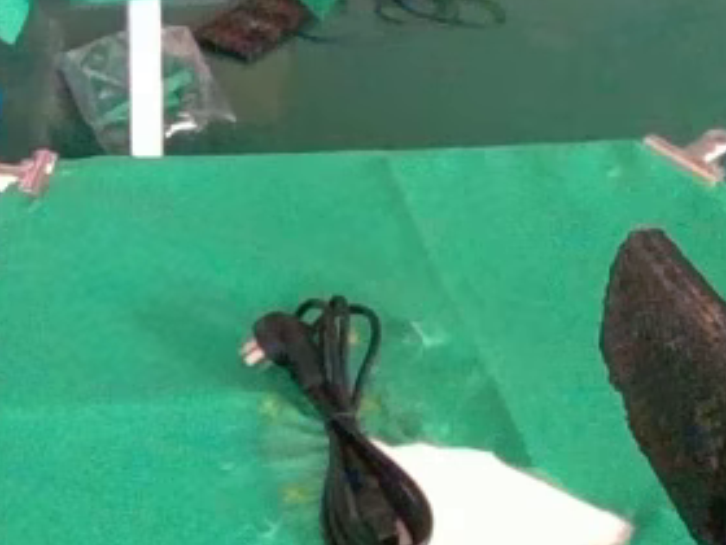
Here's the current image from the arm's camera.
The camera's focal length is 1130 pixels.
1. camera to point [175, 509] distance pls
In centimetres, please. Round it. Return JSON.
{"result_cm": 64}
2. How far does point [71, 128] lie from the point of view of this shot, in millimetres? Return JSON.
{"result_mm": 2304}
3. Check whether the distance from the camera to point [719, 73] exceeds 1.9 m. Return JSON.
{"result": true}
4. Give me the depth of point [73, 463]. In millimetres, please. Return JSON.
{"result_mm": 660}
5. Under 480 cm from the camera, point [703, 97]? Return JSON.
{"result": true}
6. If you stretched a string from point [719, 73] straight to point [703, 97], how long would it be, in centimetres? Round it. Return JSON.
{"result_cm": 12}
